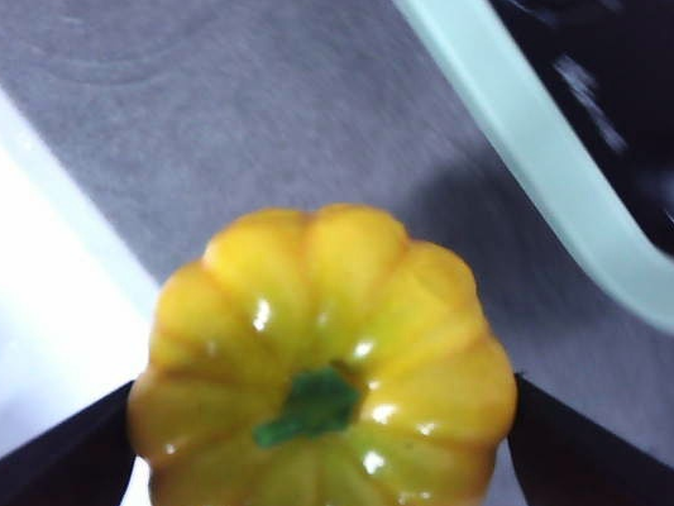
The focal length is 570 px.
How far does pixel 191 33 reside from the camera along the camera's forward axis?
230 millimetres

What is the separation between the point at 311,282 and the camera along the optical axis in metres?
0.100

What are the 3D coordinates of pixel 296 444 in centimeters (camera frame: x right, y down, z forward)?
(-0.7, 3.2, 9.6)

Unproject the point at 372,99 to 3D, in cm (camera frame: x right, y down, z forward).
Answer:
(1.4, -6.1, 22.7)

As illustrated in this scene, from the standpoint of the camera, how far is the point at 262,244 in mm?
102

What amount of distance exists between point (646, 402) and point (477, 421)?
0.177 meters

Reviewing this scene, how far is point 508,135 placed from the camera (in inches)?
6.70

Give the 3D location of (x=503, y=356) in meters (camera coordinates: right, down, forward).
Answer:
(0.030, 0.019, 0.104)

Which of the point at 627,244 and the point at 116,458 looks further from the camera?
the point at 627,244

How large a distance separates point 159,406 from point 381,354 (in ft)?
0.129

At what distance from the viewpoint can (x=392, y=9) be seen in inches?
8.65

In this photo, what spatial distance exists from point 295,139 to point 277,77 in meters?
0.025

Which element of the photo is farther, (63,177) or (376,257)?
(63,177)

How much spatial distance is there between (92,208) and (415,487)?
203mm

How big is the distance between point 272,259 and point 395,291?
22 millimetres

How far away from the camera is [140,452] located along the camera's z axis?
101 millimetres

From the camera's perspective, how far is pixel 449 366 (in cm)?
9.8

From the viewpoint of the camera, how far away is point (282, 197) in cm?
23.8

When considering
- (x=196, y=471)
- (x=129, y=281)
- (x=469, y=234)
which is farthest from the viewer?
(x=129, y=281)

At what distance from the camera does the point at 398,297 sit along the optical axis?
10.0 centimetres

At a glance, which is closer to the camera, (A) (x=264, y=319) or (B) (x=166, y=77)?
(A) (x=264, y=319)

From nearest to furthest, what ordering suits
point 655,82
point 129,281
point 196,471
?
point 196,471 → point 655,82 → point 129,281

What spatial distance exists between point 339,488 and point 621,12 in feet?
0.480
